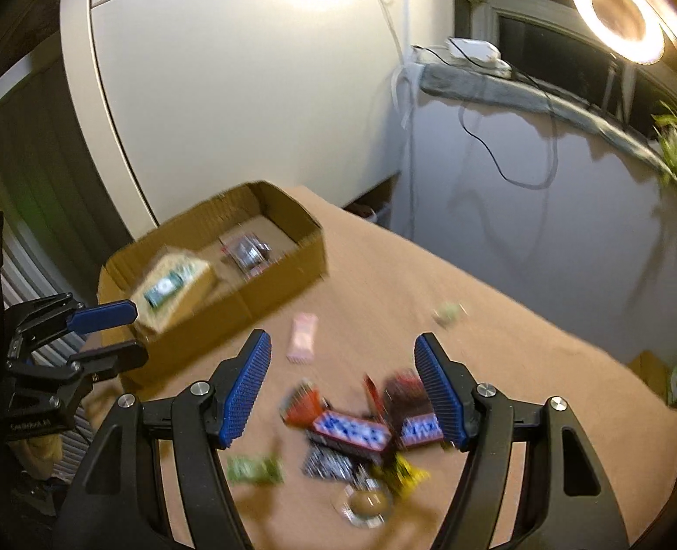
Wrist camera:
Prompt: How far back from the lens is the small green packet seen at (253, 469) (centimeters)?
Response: 16.6 cm from the camera.

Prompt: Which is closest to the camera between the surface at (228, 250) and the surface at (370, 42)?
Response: The surface at (228, 250) is in front.

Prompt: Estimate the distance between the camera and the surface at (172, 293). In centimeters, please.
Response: That's 24.2 cm.

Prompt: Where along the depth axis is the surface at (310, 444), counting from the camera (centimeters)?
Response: Around 18.4 cm.

